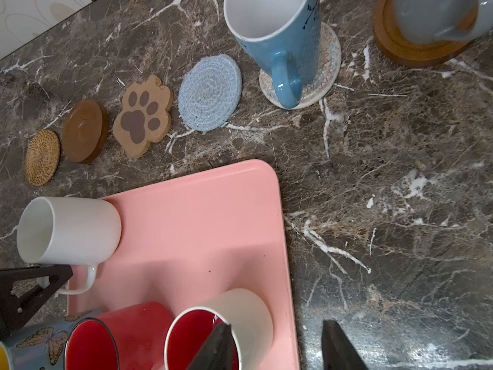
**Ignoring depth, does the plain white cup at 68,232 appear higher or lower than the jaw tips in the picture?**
higher

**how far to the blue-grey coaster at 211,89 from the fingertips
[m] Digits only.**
0.326

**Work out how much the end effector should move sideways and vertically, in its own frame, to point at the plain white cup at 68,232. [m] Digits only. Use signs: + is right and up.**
-0.268, -0.084

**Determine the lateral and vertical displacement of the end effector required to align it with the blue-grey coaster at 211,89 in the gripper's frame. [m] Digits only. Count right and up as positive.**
-0.091, 0.069

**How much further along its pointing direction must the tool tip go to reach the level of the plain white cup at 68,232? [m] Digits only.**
0.196

